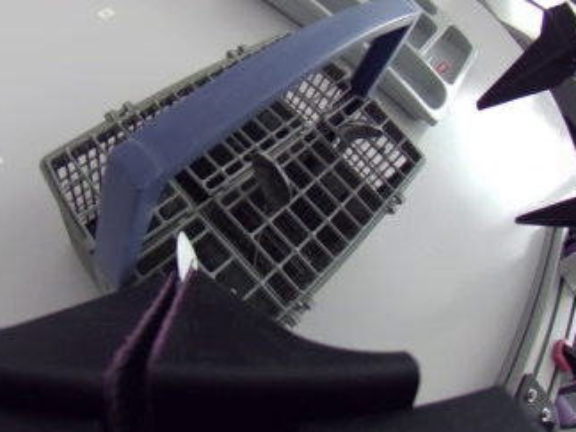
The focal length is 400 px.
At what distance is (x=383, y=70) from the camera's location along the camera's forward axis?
262mm

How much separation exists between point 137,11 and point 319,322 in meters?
0.400

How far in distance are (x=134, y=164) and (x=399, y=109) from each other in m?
0.443

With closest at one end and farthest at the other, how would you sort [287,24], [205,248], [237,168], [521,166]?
[205,248], [237,168], [287,24], [521,166]

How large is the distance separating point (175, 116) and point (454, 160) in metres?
0.456

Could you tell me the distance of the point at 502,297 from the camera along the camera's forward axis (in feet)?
1.403

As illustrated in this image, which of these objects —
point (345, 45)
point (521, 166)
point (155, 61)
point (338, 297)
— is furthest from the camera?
point (521, 166)

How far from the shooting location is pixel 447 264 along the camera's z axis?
1.358 feet

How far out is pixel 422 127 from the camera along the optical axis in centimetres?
49.5

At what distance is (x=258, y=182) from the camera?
20.9 cm

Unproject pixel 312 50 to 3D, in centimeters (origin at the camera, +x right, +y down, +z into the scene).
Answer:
(1.1, -6.0, 14.1)

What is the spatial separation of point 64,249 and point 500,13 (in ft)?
3.655

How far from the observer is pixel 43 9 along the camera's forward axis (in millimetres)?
368

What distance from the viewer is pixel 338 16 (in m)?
0.157

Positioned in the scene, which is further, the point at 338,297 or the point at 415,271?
the point at 415,271

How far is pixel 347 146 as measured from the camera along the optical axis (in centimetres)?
26.3

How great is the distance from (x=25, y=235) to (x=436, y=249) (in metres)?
0.395

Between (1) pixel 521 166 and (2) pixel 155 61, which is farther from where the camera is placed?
(1) pixel 521 166

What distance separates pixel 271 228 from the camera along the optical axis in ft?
0.704

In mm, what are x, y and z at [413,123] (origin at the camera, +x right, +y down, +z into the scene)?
(164, -113, 491)

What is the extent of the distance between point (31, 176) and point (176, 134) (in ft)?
0.835

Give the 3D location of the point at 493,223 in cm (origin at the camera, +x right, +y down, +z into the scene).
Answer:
(26.7, 1.5, 47.2)

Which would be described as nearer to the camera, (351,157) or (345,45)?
(345,45)
